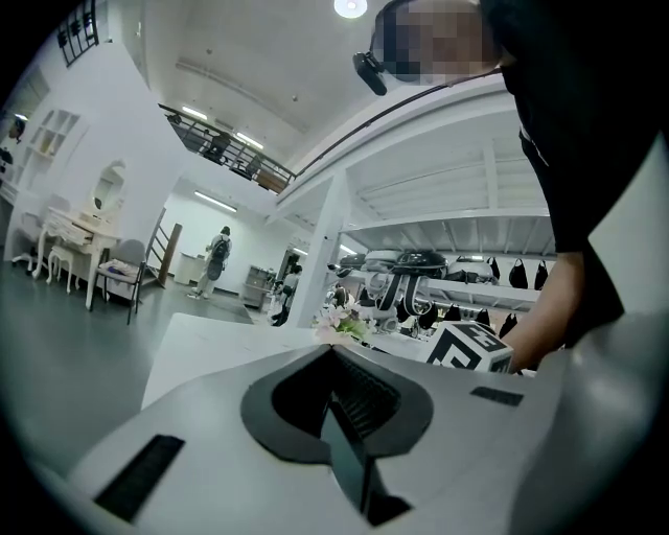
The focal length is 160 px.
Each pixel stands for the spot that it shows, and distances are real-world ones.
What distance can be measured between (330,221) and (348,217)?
245 millimetres

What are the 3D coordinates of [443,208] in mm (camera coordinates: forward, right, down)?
(2050, 1715, -912)

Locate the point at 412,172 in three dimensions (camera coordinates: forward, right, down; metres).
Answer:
(1.674, 1.001, -1.185)

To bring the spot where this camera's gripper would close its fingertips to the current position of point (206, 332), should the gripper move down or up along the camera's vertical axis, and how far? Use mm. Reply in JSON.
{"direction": "down", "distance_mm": 141}

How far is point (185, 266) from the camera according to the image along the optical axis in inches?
119.74

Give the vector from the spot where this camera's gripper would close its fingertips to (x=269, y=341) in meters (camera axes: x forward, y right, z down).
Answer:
(0.374, -0.220, 0.196)

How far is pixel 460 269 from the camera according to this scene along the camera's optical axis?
0.76 meters

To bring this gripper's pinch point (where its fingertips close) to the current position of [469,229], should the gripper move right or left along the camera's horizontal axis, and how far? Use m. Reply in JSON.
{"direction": "right", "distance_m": 0.883}

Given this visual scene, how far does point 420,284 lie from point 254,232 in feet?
15.68

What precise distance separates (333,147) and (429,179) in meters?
2.00

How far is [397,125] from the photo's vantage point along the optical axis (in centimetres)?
119.6

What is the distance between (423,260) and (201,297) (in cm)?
400.8

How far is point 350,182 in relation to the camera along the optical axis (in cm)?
174.7

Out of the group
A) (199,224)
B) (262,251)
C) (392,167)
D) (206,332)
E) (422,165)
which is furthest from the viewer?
(262,251)

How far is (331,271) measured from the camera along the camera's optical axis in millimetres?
1486

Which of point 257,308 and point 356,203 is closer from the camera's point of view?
point 356,203

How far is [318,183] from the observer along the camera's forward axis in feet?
7.01

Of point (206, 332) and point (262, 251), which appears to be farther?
point (262, 251)

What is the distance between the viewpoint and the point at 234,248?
13.594 feet

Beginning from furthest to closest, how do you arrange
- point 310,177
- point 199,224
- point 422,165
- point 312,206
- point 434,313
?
point 199,224 > point 312,206 > point 310,177 > point 422,165 > point 434,313

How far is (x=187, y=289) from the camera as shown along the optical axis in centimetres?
284.8

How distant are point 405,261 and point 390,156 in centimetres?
116.9

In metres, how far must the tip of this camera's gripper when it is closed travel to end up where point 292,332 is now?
0.58

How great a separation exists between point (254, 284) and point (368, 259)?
14.521 ft

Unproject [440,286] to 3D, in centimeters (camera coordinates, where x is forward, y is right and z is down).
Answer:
(73.8, 57.5, 10.2)

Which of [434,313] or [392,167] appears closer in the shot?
[434,313]

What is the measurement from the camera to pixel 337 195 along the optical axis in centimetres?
162.4
